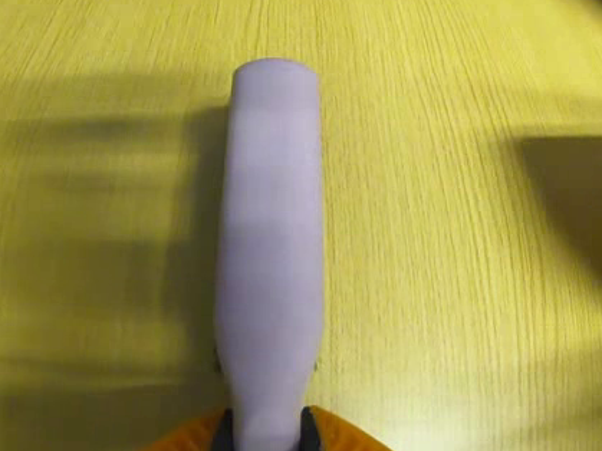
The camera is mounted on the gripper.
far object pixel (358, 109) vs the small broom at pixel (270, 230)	pixel (358, 109)
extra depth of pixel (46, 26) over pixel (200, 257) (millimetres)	56
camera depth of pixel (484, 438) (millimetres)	181
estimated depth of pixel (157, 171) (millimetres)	223
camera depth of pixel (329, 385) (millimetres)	188
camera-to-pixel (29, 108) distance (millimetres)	234
